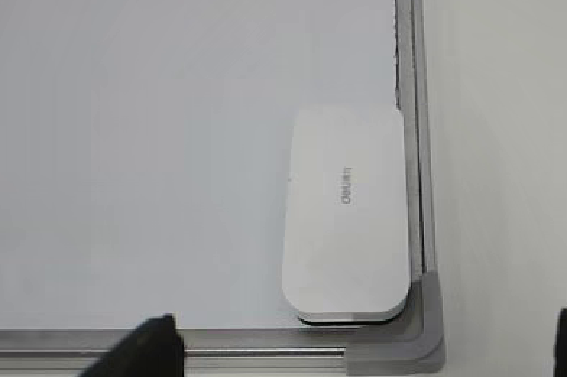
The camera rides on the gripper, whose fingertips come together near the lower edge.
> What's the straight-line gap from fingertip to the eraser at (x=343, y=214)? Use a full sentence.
Distance from the claw tips to the eraser at (x=343, y=214) is estimated at 227 mm.
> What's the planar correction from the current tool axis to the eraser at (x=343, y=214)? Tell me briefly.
Go 7 mm left and 70 mm down.
